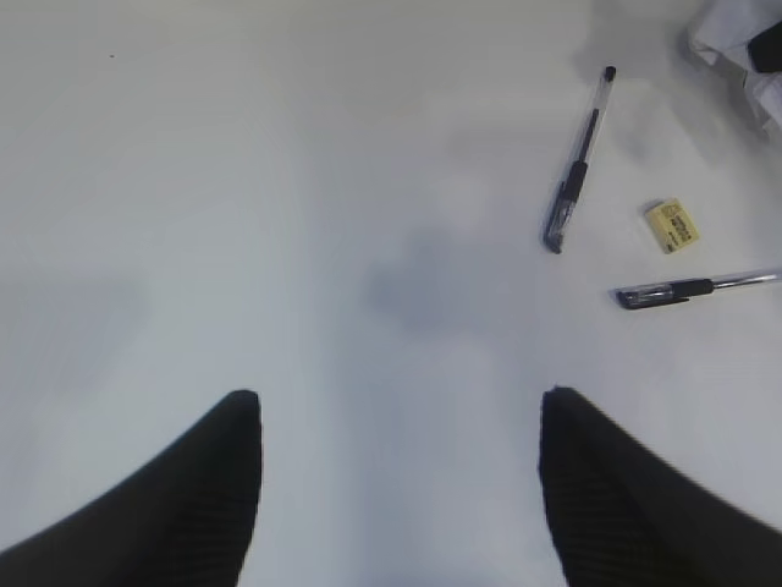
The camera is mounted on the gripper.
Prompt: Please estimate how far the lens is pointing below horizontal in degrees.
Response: 73 deg

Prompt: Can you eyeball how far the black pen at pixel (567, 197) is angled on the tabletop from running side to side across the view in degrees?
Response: 68 deg

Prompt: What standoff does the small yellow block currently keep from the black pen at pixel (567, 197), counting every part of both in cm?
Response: 4.9 centimeters

